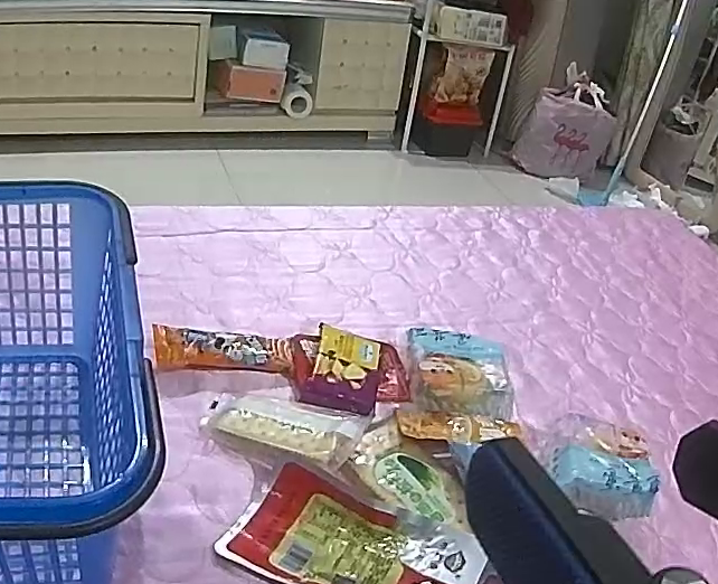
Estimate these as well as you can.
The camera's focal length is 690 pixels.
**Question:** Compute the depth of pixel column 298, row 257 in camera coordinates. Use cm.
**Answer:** 60.7 cm.

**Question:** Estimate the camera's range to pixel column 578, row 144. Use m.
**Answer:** 1.945 m.

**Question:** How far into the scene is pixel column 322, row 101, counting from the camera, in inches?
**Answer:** 71.9 in.

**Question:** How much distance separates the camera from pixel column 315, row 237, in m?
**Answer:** 0.642 m.

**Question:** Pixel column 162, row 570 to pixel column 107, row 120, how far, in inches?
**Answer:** 59.3 in.

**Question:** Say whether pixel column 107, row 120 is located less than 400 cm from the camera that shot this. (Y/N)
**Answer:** Y.

